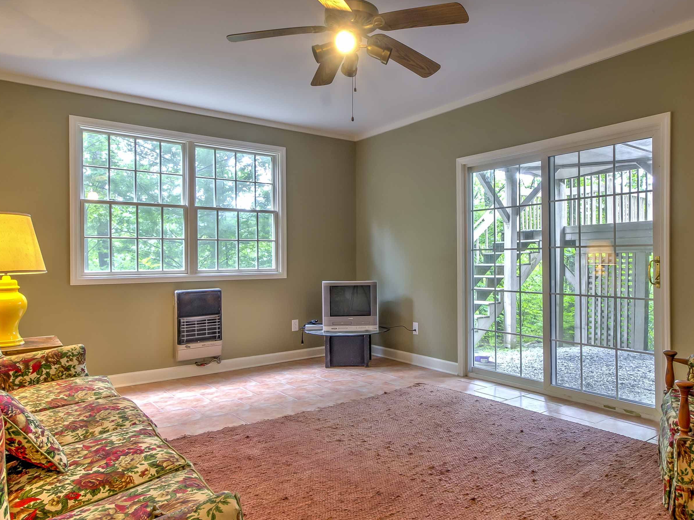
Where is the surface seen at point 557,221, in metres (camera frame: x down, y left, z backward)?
(-0.29, -1.59, -3.75)

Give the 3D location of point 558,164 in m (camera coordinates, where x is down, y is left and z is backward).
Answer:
(-0.72, -1.59, -3.75)

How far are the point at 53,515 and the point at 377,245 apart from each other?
14.7 ft

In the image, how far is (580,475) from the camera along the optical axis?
2401 millimetres

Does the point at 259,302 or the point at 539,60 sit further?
the point at 259,302

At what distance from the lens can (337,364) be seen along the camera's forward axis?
509cm

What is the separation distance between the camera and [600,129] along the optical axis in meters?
3.41

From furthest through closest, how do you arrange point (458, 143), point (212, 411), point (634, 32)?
point (458, 143)
point (212, 411)
point (634, 32)

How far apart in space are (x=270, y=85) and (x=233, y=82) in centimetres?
28

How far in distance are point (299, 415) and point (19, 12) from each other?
9.63 ft

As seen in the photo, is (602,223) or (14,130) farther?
(14,130)

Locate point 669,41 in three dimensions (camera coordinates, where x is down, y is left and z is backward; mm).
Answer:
(-1360, -2013, -3075)

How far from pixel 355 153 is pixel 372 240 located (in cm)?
106

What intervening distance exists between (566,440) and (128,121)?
426cm

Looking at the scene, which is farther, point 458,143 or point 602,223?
point 458,143

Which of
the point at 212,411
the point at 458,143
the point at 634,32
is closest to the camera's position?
the point at 634,32

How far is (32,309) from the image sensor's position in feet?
13.9

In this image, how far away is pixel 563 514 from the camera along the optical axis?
6.74ft

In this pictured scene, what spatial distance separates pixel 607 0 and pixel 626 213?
1322 mm

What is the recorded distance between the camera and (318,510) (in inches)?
87.1

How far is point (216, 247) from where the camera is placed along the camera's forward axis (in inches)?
202

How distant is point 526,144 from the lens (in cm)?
394

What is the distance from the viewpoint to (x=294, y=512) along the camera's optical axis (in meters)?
2.21
